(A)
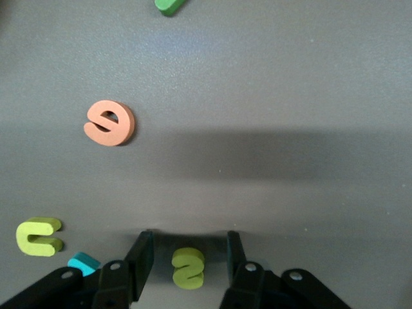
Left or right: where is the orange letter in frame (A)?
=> left
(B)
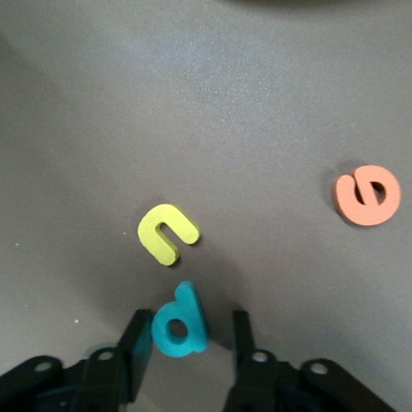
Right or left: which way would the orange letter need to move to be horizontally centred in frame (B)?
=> left
